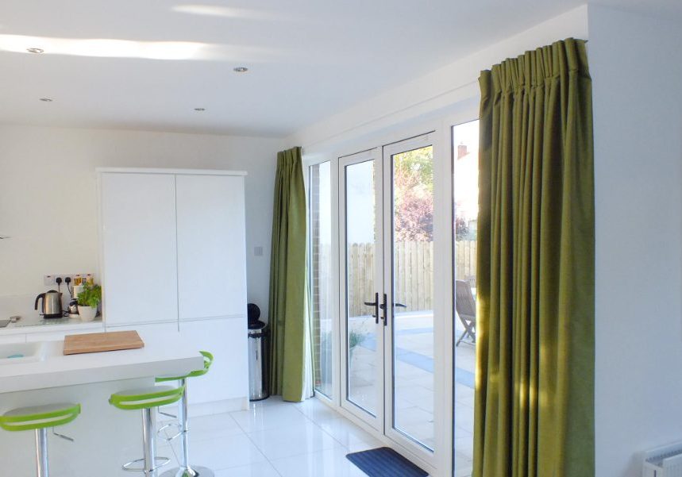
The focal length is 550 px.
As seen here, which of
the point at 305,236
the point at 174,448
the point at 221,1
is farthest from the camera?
the point at 305,236

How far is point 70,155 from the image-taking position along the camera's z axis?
16.2ft

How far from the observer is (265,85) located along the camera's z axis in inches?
143

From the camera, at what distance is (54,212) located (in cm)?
489

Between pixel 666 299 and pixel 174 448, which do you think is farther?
pixel 174 448

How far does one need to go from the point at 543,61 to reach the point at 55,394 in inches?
115

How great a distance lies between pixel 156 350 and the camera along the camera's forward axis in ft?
10.2

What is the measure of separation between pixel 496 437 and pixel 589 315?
81 cm

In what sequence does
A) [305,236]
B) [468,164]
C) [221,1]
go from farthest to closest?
[305,236] → [468,164] → [221,1]

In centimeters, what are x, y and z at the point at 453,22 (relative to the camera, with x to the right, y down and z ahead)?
(53, -101, 259)

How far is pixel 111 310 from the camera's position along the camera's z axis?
15.0 feet

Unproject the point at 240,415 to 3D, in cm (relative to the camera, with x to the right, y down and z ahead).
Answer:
(-90, 159, 498)

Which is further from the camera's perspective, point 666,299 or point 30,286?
point 30,286

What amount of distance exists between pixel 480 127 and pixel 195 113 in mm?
2543

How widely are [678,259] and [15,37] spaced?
338 cm

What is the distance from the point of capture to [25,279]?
4793mm

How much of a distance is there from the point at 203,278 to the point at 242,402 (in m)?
1.23

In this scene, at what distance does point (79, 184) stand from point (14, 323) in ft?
4.28

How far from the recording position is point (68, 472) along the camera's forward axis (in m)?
3.02

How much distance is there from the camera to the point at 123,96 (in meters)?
3.85

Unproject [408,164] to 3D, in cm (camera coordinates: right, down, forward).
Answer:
(48, -52, 393)

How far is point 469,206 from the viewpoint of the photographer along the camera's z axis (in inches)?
129
